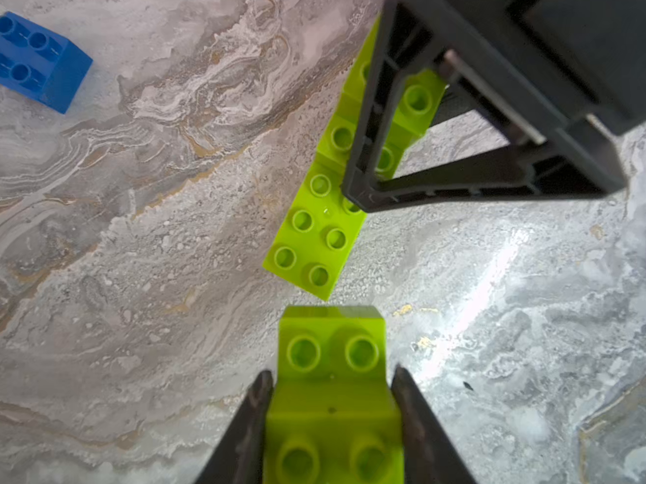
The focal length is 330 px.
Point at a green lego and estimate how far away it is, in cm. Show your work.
Pixel: (333, 451)
Edges: (271, 401), (395, 401)
Size in pixels = 395 - 271 = 124 px
Physical size: about 3.0 cm
Distance from the camera = focal length * physical size / size in pixels = 330 * 3.0 / 124 = 8.0 cm
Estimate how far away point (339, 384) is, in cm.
8.9
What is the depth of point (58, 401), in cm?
16.0
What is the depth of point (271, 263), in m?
0.139
